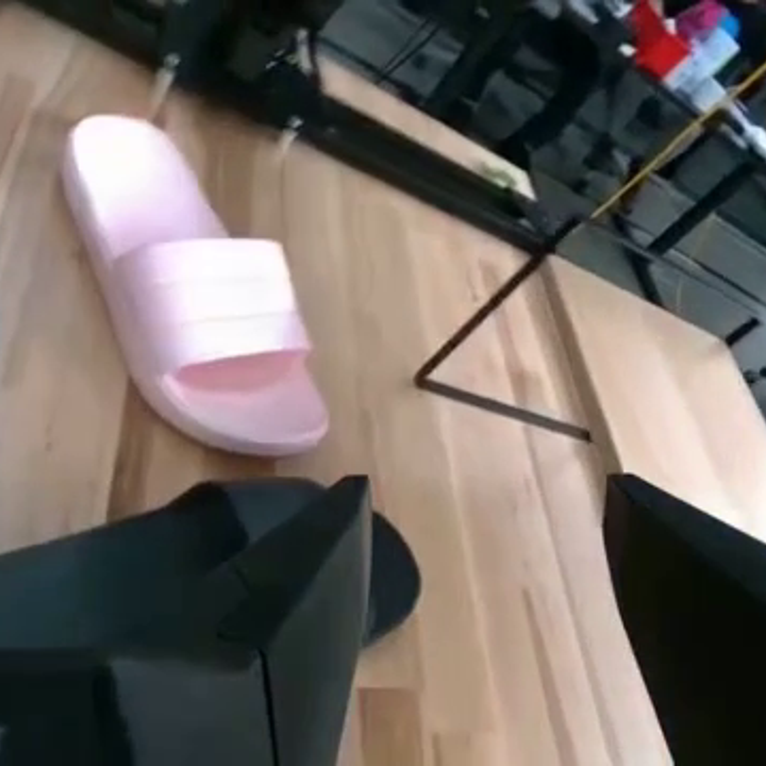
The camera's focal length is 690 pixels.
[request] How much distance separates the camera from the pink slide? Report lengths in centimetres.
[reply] It's about 37.3cm away.
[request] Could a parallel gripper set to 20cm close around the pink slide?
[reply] yep
